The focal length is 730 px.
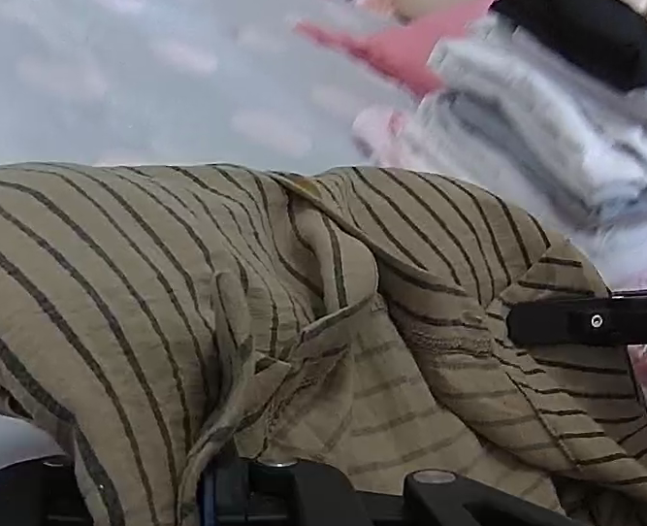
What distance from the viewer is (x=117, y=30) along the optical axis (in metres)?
0.649

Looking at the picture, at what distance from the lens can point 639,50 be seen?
49.2 centimetres

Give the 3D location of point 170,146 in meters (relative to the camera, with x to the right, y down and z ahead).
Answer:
(-0.108, -0.084, 0.501)

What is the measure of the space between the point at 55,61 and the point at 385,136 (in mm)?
307

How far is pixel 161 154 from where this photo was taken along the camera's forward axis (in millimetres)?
486

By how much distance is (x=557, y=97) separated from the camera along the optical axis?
20.65 inches

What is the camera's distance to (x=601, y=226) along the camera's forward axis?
535 mm

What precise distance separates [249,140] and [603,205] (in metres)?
0.282

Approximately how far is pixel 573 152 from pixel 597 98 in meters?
0.060

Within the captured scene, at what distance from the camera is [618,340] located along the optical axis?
0.950ft

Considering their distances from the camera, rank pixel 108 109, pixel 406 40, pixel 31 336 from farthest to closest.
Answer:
pixel 406 40
pixel 108 109
pixel 31 336

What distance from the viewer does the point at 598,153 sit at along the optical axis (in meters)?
0.500

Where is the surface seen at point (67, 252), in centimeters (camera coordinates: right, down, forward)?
(-4.4, -0.2, 11.8)

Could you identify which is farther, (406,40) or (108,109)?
(406,40)

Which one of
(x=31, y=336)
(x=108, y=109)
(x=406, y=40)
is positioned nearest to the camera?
(x=31, y=336)

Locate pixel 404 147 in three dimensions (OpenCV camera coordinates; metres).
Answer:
(0.076, -0.105, 0.661)

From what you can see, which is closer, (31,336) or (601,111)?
(31,336)

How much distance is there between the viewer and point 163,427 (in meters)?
0.112

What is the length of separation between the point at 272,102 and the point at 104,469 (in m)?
0.587

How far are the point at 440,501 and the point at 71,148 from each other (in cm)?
40.9

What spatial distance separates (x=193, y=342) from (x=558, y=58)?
50.3 centimetres

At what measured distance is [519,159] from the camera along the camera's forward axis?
1.883 ft
